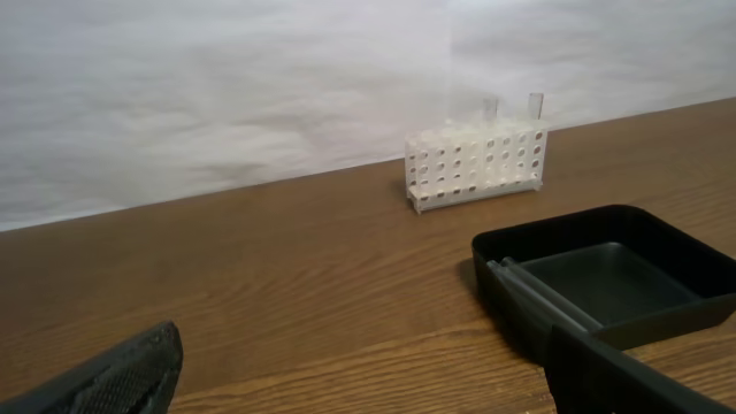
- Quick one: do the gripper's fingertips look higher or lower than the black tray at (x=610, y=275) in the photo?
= lower
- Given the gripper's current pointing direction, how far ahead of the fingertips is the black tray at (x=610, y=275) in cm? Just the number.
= 22.9
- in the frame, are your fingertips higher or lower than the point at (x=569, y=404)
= higher
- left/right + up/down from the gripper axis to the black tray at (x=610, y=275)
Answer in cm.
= 22.3 to the right, 14.0 down
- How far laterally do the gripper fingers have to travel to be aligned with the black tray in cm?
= 22.3 to the right
